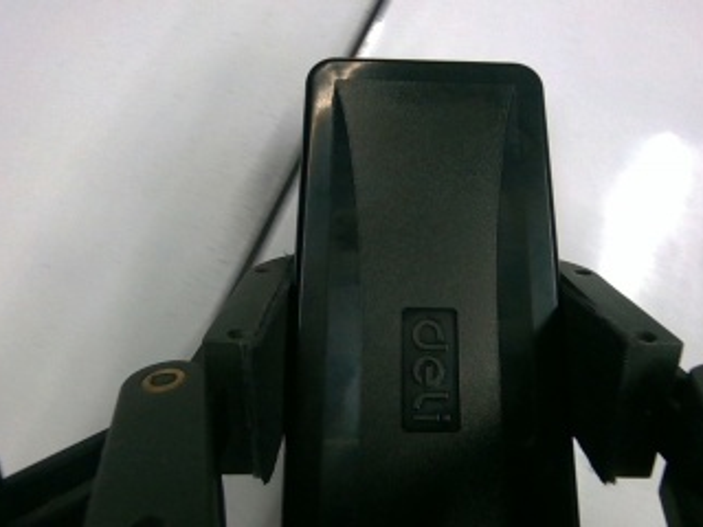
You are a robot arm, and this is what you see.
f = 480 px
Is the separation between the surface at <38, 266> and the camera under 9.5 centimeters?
no
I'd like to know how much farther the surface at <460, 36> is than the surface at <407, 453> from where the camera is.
approximately 6.5 centimeters
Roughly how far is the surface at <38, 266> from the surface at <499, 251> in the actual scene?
approximately 11.8 centimeters
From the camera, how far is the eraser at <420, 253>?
approximately 8.1 centimeters
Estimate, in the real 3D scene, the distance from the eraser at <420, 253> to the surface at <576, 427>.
approximately 3.7 centimeters
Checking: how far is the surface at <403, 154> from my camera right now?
approximately 8.6 centimeters
